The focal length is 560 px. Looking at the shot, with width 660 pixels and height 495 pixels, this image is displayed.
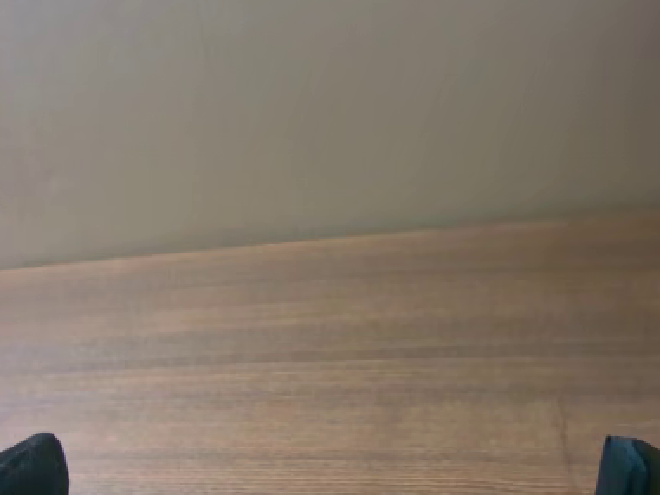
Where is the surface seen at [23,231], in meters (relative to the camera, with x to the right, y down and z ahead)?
(-0.391, -0.021, 0.722)

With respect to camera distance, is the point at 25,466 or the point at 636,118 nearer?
the point at 25,466

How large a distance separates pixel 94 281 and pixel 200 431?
334mm

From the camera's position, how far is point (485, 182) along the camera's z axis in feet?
1.981

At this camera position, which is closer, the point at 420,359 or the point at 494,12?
the point at 420,359

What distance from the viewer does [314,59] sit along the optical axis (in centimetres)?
57.3

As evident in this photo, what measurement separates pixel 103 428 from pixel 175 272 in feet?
0.816

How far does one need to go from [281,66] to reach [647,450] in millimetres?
551

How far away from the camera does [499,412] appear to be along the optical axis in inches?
13.77

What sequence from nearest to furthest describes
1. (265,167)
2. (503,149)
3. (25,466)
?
1. (25,466)
2. (503,149)
3. (265,167)

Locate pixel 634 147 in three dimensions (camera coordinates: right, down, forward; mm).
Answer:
(309, -101, 562)

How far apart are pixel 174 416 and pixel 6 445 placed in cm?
12.5

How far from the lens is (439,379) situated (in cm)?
39.0

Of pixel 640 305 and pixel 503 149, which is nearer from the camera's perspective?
pixel 640 305

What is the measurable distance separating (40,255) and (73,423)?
0.387 metres

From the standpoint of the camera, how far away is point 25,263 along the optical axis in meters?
0.744

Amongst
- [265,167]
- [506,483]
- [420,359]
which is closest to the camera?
[506,483]

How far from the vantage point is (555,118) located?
56.3cm

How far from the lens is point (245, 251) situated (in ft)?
2.143

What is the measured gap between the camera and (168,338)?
0.508 m

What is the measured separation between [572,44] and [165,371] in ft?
1.554

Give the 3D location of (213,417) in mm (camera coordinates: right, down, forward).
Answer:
(-82, 121, 396)

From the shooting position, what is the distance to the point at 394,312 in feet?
1.577
